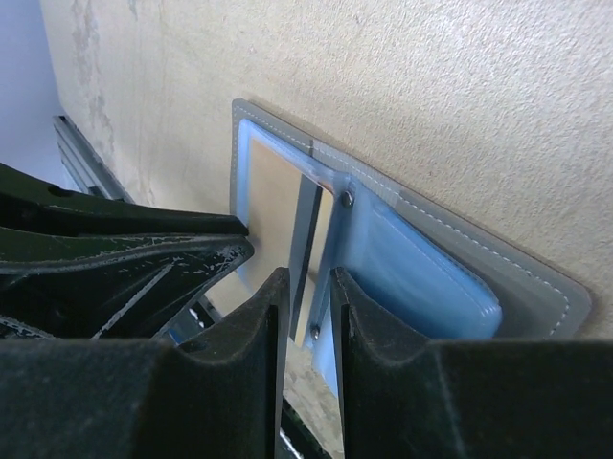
the spot at pixel [79, 327] camera depth: 6.0 inches
the spot at pixel [221, 313] camera depth: 10.8 inches
the blue sleeve seen at [413, 278] camera depth: 4.6 inches
the spot at pixel [591, 79] camera depth: 3.1 inches
the spot at pixel [402, 298] camera depth: 4.8 inches
